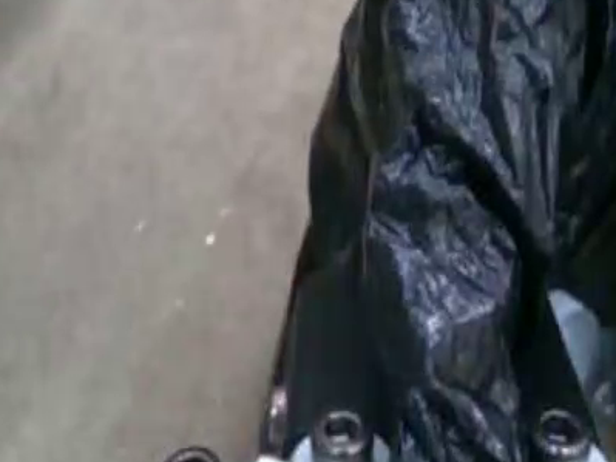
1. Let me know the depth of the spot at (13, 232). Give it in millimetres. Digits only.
423
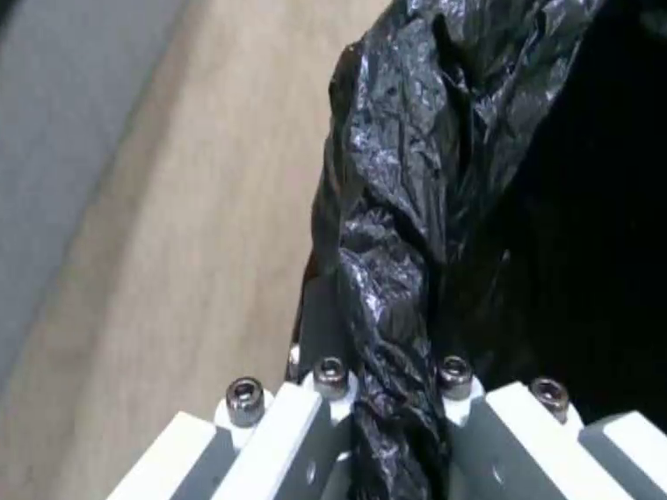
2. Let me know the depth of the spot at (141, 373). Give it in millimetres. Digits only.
436
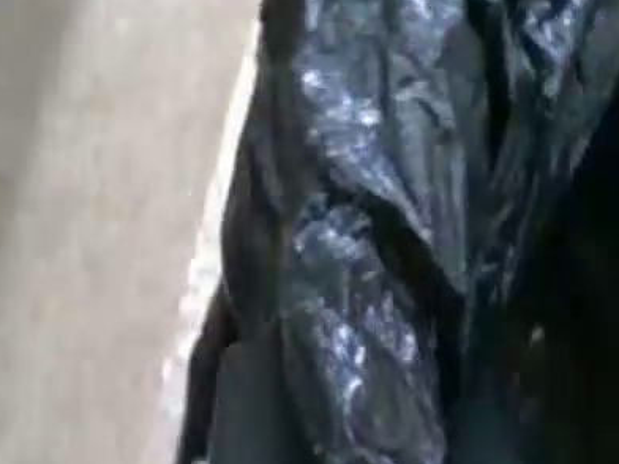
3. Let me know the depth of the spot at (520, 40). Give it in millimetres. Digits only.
122
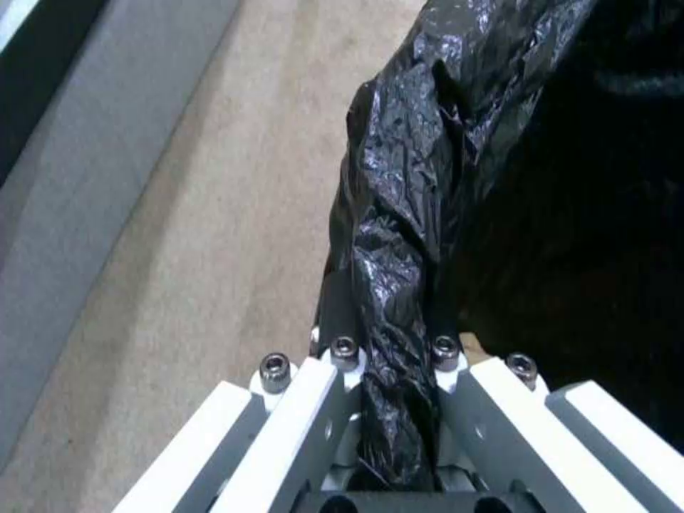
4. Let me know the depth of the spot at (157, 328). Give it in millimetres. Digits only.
474
